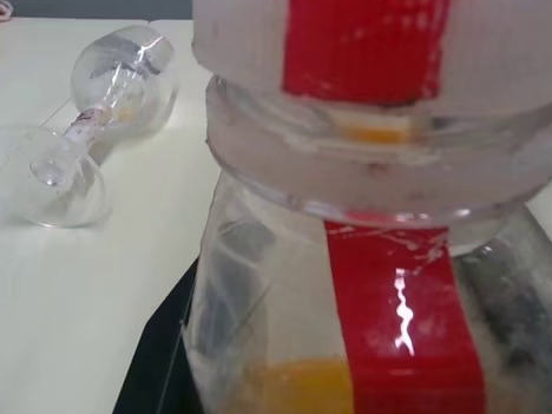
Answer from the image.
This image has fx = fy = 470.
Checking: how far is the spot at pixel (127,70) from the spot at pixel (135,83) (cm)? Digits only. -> 1.0
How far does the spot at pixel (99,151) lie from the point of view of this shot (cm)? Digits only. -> 34.8
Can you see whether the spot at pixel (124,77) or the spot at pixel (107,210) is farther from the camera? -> spot at pixel (124,77)
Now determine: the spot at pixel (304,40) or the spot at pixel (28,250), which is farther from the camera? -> spot at pixel (28,250)
